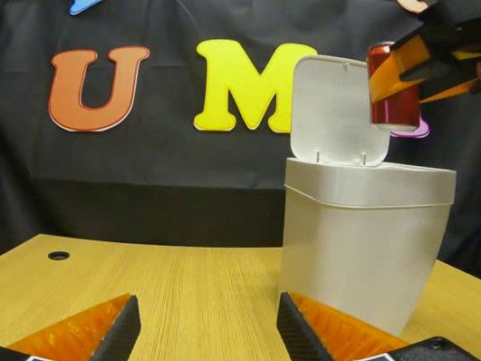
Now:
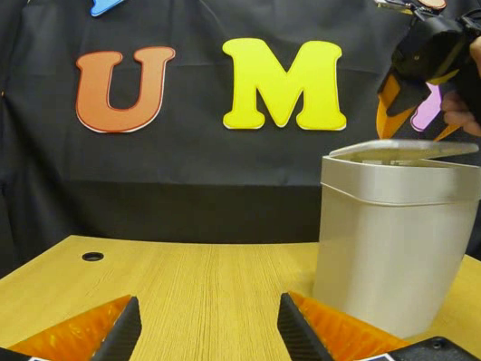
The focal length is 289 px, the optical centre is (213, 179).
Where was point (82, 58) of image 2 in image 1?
[58, 56]
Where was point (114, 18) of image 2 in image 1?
[92, 17]
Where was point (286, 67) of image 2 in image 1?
[260, 69]
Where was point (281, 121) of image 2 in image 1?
[252, 124]
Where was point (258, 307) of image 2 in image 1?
[223, 311]
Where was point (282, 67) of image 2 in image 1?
[255, 69]
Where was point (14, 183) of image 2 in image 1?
out of view
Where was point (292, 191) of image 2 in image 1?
[258, 195]
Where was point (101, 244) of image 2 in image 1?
[67, 243]
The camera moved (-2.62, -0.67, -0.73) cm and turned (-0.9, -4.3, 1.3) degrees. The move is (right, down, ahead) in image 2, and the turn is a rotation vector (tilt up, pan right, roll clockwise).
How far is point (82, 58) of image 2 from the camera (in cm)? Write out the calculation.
Same point in image 1: (58, 56)
Lens distortion: too large to triangulate
Depth ≈ 73.1 cm
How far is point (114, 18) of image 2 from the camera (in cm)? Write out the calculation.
Same point in image 1: (92, 17)
Lens distortion: too large to triangulate
Depth ≈ 72.4 cm
